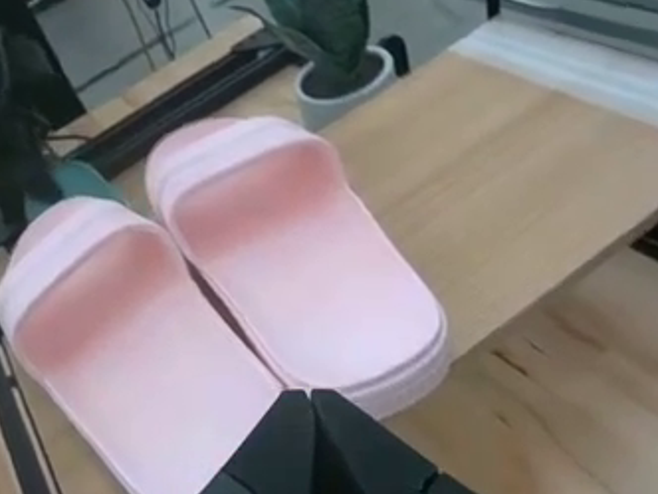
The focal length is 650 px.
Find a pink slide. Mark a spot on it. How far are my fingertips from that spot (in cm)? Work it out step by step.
Where the fingertips would meet: at (308, 412), depth ≈ 10.9 cm
Pink slide: at (163, 389), depth ≈ 28.5 cm
Forward = object depth − fingertip depth = 28.5 − 10.9 = 17.6 cm
Right of the fingertips ≈ -4.7 cm
Down from the fingertips ≈ 2.0 cm
Distance = √(forward² + right² + down²) = √(17.6² + (-4.7)² + 2.0²) = 18.3 cm
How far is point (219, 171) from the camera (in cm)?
32.8
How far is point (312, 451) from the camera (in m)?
0.08
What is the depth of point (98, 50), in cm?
305.9
